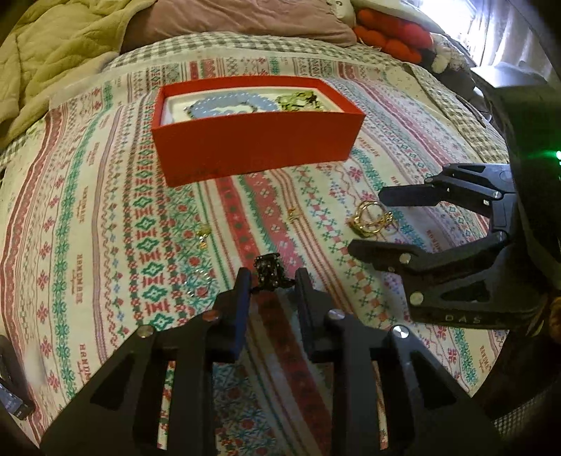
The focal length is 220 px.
Query: What is the distance between the camera and point <271, 307>? Roughly is fine.
Result: 0.12 meters
Query: I'd like the distance from the camera to point <423, 225>. Roughly is fine.
Result: 0.18 meters
Query: What's the distance from my viewpoint to point <166, 108>? Roughly is fine.
Result: 0.16 meters
Query: By how much does the camera's distance to point <249, 76> exceed its distance to point <293, 365>? Roughly is fine.
Result: 0.08 meters
Query: distance point <271, 307> and point <166, 108>
Roughly is fine.
Result: 0.18 meters
Query: Estimate the true distance between point <249, 76> and point <448, 185>. Roughly is fine.
Result: 0.21 meters
Query: I'd like to know the distance between point <211, 189> and point <423, 225>. Roughly is fine.
Result: 0.20 meters
Query: Distance of point <448, 185> from the lens? Roughly is fine.
Result: 0.12 meters
